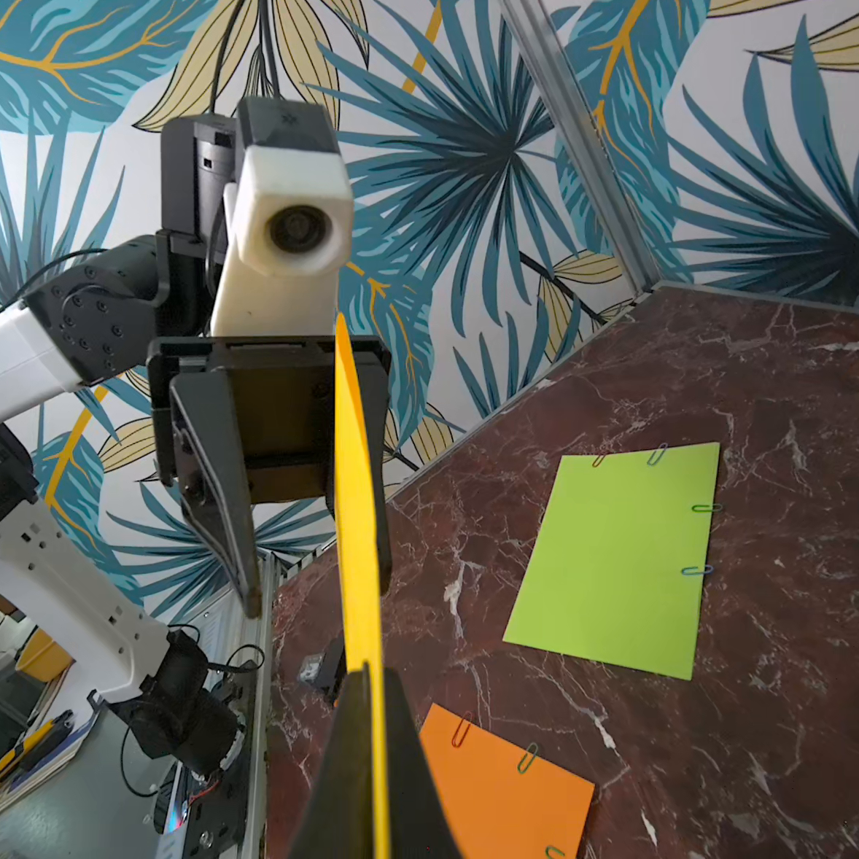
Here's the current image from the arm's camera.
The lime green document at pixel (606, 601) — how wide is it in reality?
145 millimeters
